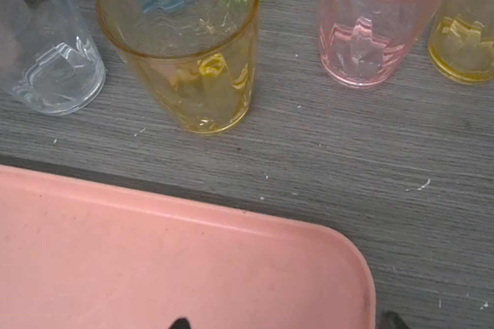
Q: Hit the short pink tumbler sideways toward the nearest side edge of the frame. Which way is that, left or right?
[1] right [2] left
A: [1] right
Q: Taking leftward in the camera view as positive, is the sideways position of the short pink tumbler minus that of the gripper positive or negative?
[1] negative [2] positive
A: [1] negative
